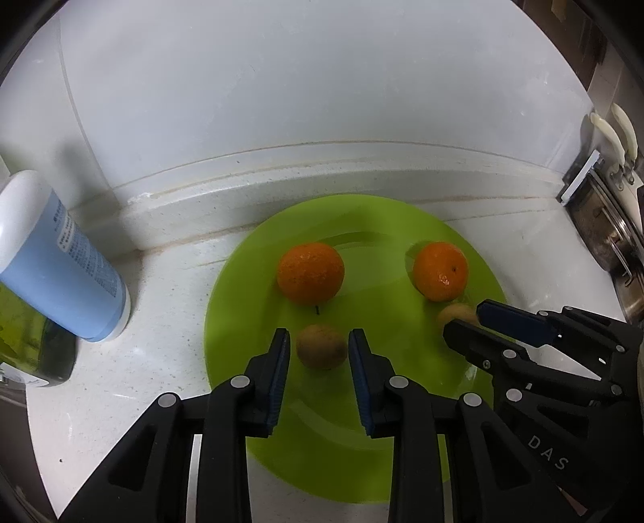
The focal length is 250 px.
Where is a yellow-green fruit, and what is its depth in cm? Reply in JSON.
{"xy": [320, 347], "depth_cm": 12.0}
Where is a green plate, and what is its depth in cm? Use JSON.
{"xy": [318, 449], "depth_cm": 11.0}
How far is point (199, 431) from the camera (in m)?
0.065
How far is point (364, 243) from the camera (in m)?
0.193
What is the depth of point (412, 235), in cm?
19.5
